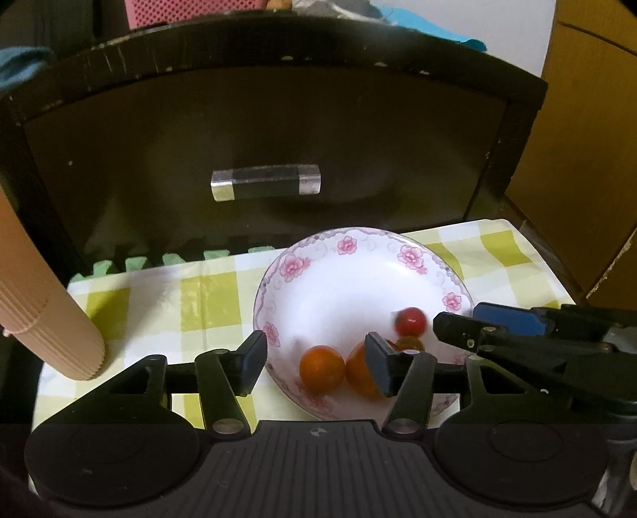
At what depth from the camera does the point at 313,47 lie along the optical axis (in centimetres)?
16.9

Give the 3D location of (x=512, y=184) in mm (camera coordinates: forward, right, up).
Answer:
(766, 613, 270)

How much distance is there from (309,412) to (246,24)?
26.4 cm

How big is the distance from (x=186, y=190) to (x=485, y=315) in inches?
10.30

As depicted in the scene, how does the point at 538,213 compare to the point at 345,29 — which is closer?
the point at 345,29

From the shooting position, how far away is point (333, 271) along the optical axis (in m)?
0.28

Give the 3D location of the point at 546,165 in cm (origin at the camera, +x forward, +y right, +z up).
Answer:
(61.1, 63.7, 29.2)

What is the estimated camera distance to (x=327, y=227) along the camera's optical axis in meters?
0.30

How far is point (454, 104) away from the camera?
216 mm

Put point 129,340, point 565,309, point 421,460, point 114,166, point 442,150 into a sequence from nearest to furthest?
point 421,460
point 565,309
point 114,166
point 129,340
point 442,150

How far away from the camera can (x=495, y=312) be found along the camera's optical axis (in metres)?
0.17

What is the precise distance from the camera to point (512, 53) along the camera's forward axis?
0.49 metres

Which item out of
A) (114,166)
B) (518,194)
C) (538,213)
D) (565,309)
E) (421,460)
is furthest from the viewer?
(518,194)

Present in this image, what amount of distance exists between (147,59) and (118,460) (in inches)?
9.14

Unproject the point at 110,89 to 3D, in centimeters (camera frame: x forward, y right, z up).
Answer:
(15.4, -15.8, 13.9)

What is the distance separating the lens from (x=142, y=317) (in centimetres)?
24.3

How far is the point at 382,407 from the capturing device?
0.654ft

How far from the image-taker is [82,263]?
0.887 feet

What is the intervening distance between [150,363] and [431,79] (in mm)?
267

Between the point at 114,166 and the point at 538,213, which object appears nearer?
the point at 114,166

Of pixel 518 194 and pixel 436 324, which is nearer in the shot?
pixel 436 324

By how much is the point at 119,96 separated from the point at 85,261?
0.20m

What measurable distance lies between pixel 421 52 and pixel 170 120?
20.3 cm
